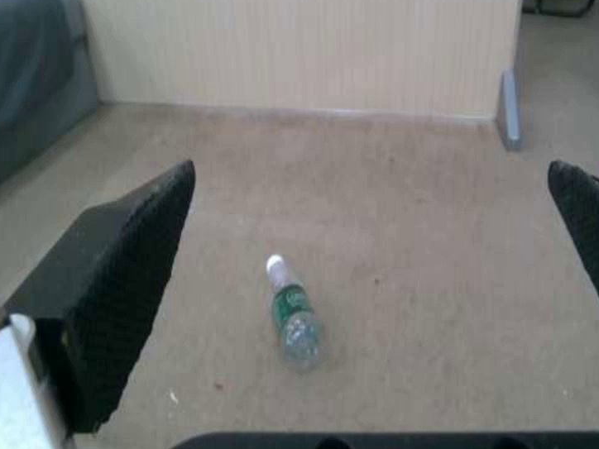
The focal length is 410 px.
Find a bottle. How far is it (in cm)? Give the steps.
Location: (300, 330)
Endpoints: (273, 317), (310, 307)
Apparent size = sqrt((310 - 273)**2 + (317 - 307)**2) = 38 px
Real size ~ 5.3 cm
Depth = focal length * real size / apparent size = 410 * 5.3 / 38 = 57.2 cm
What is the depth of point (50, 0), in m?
1.057
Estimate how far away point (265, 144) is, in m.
1.062
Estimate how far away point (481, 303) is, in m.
0.645
